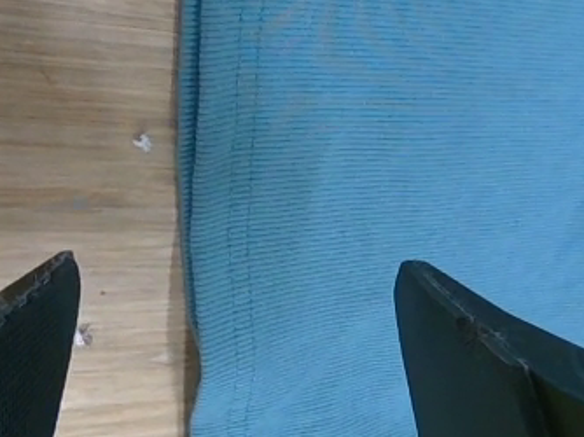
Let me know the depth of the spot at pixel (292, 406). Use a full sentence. In this image, the depth of the spot at pixel (292, 406) is roughly 0.22 metres.
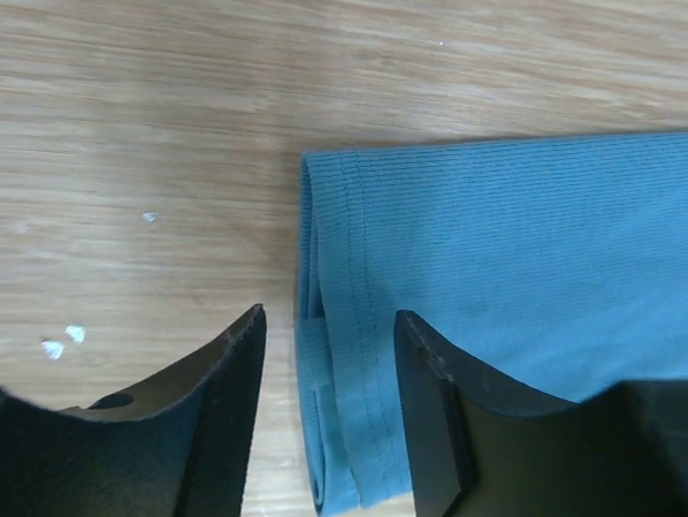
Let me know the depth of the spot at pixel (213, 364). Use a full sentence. In this image, the depth of the spot at pixel (213, 364) is roughly 0.10 metres.
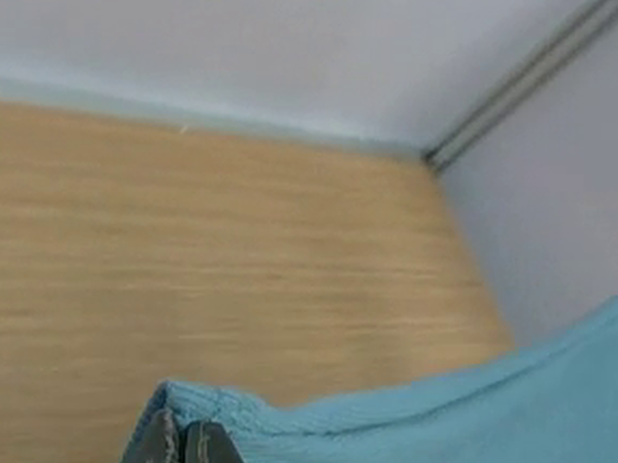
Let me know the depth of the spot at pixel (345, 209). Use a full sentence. In this image, the depth of the spot at pixel (345, 209) is roughly 0.85 metres.
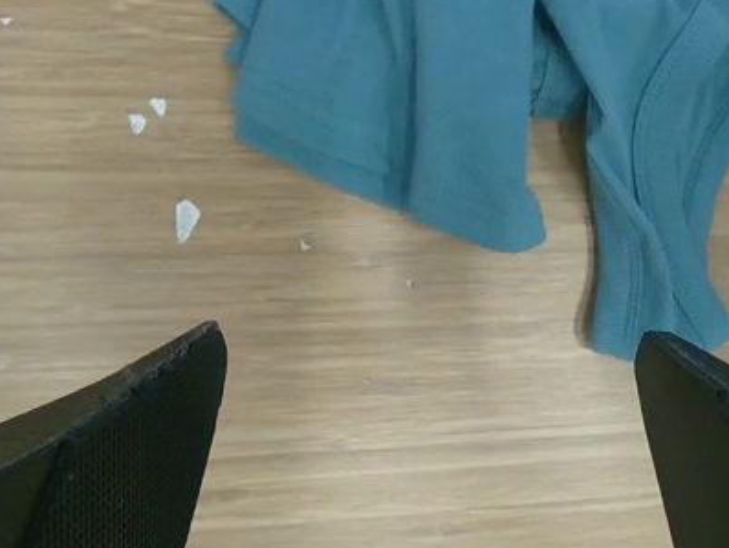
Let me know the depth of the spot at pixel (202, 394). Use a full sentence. In this image, the depth of the spot at pixel (202, 394) is roughly 0.14 metres.
